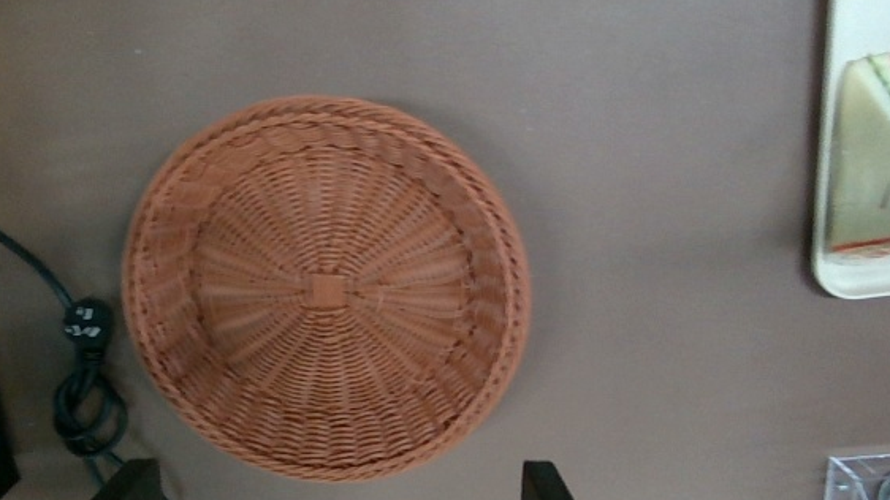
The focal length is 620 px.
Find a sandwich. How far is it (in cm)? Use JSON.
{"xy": [863, 147], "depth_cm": 42.5}
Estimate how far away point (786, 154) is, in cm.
45.3
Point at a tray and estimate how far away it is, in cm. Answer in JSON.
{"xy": [844, 271], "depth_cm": 47.1}
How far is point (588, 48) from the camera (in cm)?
43.5
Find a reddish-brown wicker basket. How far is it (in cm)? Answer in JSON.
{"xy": [325, 290], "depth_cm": 47.1}
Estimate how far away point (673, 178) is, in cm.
46.0
